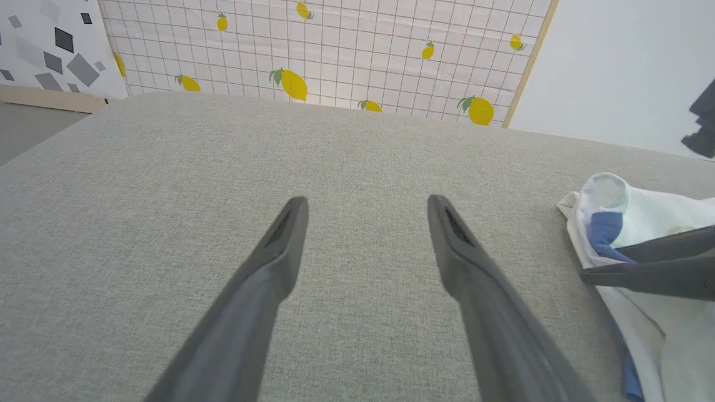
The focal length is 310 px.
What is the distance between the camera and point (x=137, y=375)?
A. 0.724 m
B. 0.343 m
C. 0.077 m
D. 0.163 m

D

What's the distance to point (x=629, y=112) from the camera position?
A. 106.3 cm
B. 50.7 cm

A

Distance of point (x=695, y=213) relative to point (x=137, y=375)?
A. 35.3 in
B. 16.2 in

B

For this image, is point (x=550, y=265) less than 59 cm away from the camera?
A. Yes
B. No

A

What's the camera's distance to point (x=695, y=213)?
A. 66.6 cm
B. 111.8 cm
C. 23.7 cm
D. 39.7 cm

C

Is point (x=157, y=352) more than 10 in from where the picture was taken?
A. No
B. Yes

A

